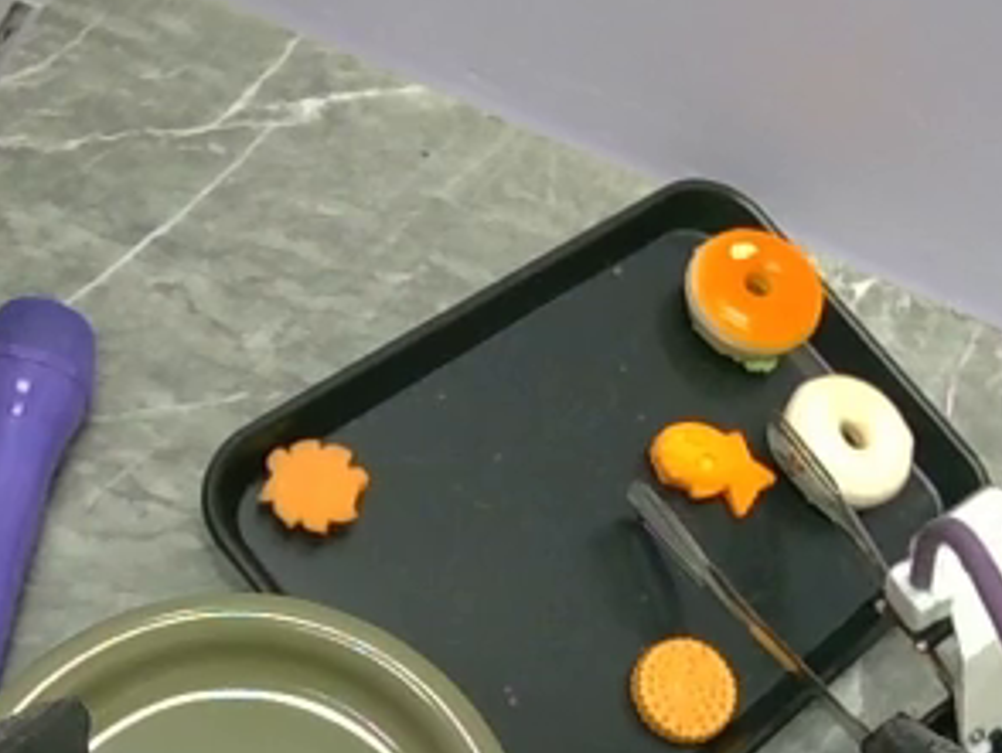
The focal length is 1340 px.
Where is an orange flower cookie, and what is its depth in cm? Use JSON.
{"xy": [311, 488], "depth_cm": 56.8}
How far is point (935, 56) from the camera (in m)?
0.62
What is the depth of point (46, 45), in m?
0.63
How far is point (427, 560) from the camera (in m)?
0.59
